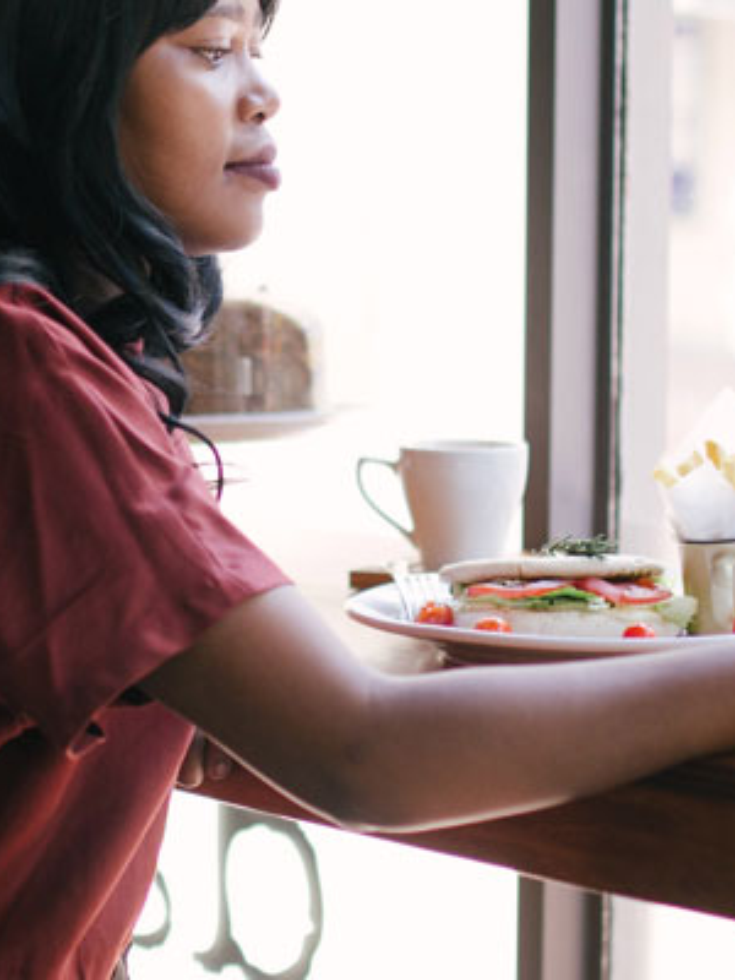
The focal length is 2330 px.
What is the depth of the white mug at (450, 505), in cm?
157.6
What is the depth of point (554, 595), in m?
1.29
